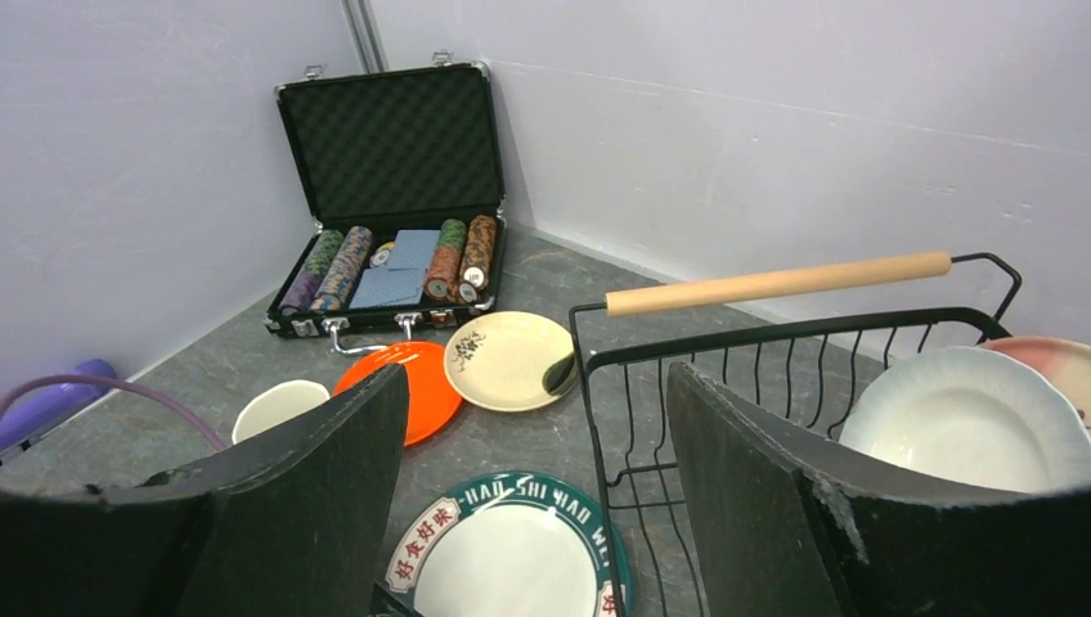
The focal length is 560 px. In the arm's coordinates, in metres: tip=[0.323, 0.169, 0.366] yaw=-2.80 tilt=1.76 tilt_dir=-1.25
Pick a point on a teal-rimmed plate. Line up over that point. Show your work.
Teal-rimmed plate: at (502, 546)
Where the gripper would land: below the picture
Error right in the picture ≈ -0.072 m
Error up in the picture ≈ 0.133 m
Picture right, in the arm's axes = (cos(yaw), sin(yaw)) = (cos(-2.80), sin(-2.80)) = (-0.942, -0.335)
Picture up, in the arm's axes = (-sin(yaw), cos(yaw)) = (0.335, -0.942)
Move = error right × picture right + error up × picture up = -0.072 × (-0.942, -0.335) + 0.133 × (0.335, -0.942) = (0.112, -0.101) m
Target = tip + move = (0.323, 0.169) + (0.112, -0.101) = (0.435, 0.068) m
Length of the move = √(0.112² + (-0.101)²) = 0.151 m
Lined up already (within 0.02 m)? 0.151 ≥ 0.02, so no
